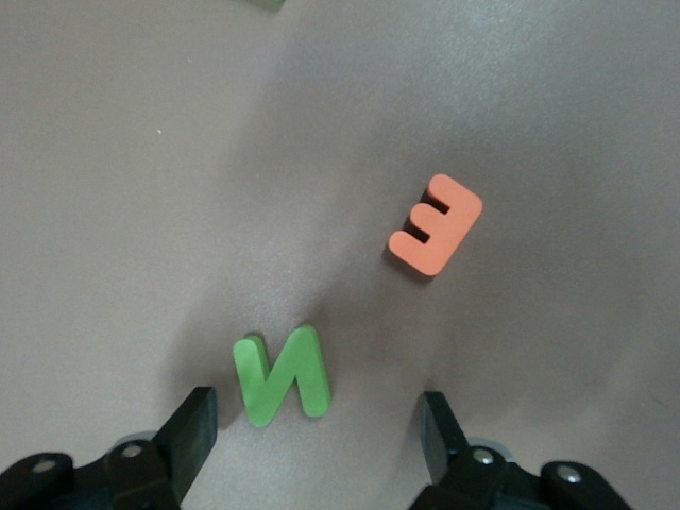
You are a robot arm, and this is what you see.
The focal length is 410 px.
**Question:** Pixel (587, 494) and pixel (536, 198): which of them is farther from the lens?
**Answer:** pixel (536, 198)

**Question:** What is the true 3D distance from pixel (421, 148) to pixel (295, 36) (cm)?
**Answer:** 6.1

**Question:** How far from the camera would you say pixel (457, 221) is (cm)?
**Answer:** 13.9

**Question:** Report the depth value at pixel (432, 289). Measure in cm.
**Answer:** 14.7

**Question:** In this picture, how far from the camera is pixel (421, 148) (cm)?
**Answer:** 14.6

